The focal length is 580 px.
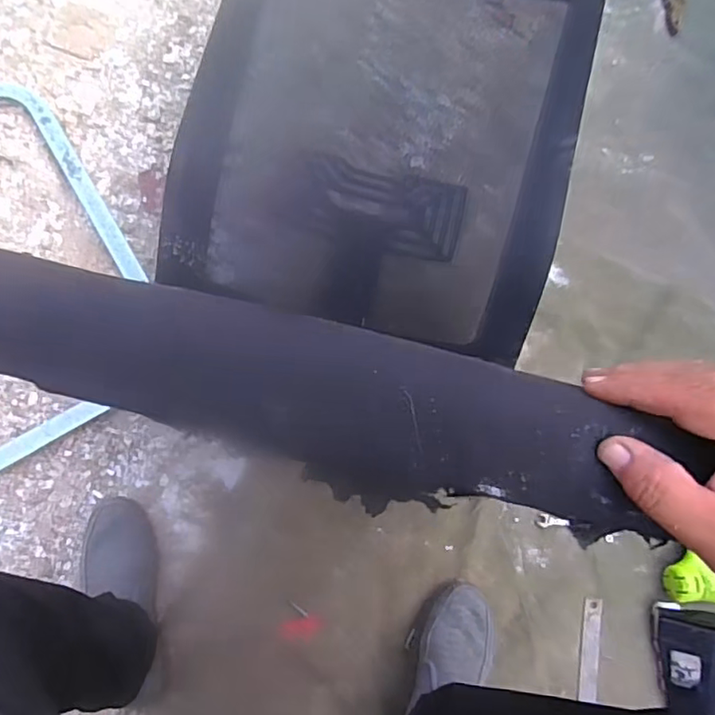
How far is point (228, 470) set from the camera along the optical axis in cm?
76.0

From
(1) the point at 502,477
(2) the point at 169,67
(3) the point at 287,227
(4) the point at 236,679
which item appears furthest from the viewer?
(2) the point at 169,67

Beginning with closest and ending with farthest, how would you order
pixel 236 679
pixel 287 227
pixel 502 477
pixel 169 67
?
pixel 502 477
pixel 236 679
pixel 287 227
pixel 169 67

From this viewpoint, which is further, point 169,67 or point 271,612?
point 169,67

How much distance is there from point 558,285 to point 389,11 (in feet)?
1.708

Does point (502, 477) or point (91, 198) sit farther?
point (91, 198)

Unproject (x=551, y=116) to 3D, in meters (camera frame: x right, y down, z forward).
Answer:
(0.221, -0.273, 0.737)

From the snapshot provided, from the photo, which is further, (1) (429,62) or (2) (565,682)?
(1) (429,62)

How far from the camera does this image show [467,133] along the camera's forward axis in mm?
945

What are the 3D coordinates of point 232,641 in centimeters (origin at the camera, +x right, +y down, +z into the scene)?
(-16.0, 36.4, 69.0)

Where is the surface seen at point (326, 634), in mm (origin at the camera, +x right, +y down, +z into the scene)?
(-41, 362, 710)

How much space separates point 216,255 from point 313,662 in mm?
557

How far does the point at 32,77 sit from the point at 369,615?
0.938 metres

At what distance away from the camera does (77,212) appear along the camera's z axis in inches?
34.12

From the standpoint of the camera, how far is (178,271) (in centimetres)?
72.2

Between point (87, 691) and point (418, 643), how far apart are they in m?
0.383

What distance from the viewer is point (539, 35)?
102.6 centimetres

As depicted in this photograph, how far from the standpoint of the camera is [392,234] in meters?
0.806

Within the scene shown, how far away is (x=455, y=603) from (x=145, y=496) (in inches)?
17.03

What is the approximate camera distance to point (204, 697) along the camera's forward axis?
2.179ft

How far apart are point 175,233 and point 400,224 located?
290 millimetres

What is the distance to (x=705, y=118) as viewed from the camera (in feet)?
3.128

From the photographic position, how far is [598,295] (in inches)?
34.09
